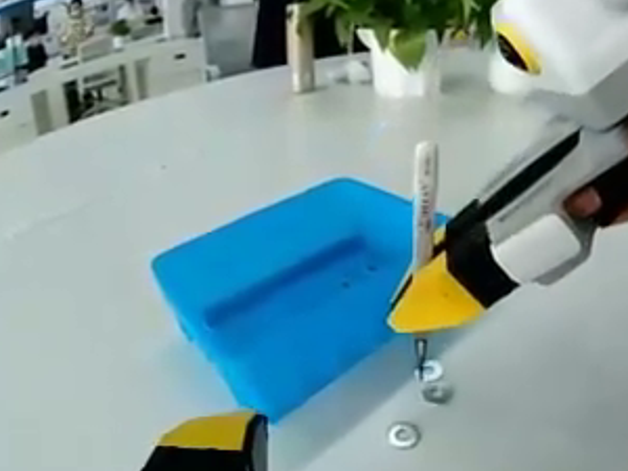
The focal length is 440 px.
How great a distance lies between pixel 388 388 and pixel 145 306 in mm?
200

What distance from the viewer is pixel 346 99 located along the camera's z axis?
79.4 centimetres

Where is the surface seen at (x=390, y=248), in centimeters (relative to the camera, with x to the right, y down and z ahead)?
(5.8, 1.0, 32.9)

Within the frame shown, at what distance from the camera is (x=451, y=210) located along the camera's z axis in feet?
1.290

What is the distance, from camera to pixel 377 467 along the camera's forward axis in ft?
0.629

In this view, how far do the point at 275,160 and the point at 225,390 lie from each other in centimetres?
35.7

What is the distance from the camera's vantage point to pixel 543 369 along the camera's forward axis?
220 millimetres

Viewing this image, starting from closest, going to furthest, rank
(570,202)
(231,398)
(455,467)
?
(570,202) < (455,467) < (231,398)

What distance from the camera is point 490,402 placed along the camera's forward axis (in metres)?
0.210

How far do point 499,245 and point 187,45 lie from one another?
2.720 meters

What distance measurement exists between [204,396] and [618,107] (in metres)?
0.256

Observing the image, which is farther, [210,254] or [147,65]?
[147,65]

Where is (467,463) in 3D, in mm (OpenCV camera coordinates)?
(65, 111, 183)

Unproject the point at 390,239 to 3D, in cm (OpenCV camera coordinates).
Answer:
(5.7, 0.3, 32.6)

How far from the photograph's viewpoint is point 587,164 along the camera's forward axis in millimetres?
134

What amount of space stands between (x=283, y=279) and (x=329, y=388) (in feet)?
0.347

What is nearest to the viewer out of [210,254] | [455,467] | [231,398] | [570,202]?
[570,202]

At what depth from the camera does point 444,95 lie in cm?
77.5

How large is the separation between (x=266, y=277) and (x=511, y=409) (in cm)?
19.3

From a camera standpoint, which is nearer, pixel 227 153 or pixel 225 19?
pixel 227 153

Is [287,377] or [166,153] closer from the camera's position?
[287,377]

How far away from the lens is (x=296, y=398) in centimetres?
22.8

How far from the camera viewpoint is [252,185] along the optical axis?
49.8cm
